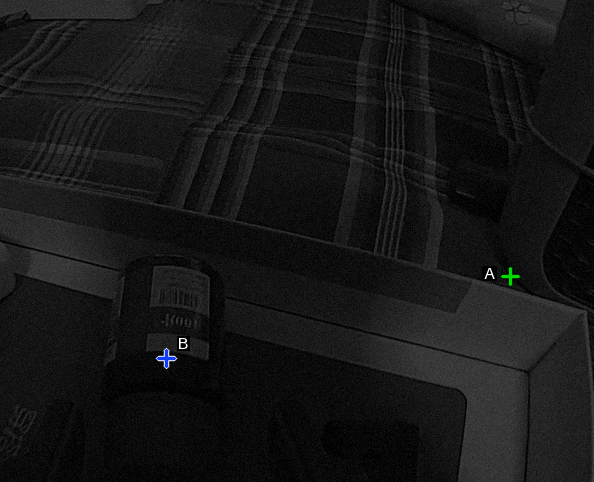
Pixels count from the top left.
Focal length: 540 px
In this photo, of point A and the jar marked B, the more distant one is point A.
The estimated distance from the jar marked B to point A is 129mm.
